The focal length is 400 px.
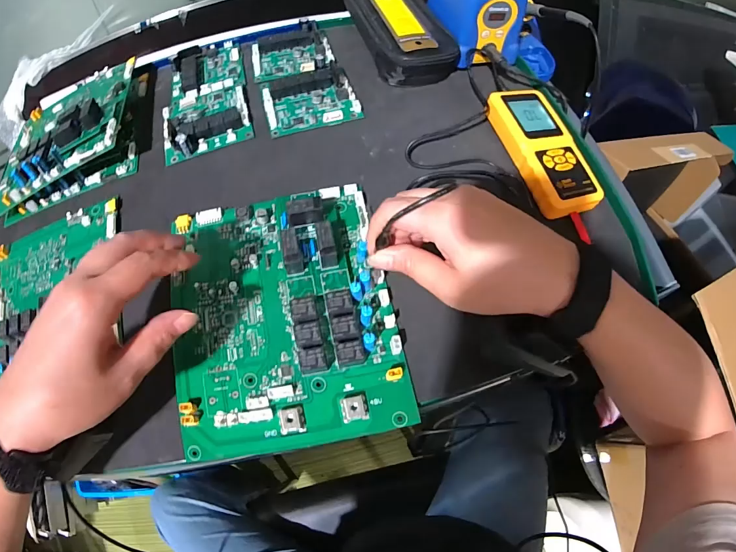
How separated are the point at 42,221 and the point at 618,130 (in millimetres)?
786

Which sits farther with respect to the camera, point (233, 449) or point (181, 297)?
point (181, 297)

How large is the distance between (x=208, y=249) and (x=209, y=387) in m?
0.114

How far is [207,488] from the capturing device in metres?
0.578

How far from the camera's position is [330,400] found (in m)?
0.274

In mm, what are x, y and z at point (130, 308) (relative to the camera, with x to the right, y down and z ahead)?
(-202, 26, 298)

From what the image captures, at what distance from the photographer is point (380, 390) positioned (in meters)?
0.278

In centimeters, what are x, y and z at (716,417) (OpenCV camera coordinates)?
(26.5, 10.8, 20.6)

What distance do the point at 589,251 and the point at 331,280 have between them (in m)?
0.240

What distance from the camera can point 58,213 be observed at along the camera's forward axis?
0.329 meters

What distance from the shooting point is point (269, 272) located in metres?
0.312

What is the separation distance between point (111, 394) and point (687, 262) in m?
0.991

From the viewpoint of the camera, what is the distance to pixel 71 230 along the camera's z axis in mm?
322

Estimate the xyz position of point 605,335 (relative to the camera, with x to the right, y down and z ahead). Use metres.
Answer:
(0.143, 0.036, 0.211)

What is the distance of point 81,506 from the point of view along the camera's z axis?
766 millimetres

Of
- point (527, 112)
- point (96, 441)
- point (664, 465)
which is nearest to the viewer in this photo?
point (96, 441)

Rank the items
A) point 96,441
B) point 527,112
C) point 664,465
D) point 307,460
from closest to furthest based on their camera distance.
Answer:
point 96,441 → point 664,465 → point 527,112 → point 307,460

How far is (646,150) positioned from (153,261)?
24.42 inches

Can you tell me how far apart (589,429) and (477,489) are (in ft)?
0.787

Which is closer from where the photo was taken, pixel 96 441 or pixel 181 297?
pixel 96 441

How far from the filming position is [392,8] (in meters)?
0.402

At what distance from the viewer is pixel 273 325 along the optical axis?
0.295 metres

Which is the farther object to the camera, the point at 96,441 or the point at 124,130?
the point at 124,130
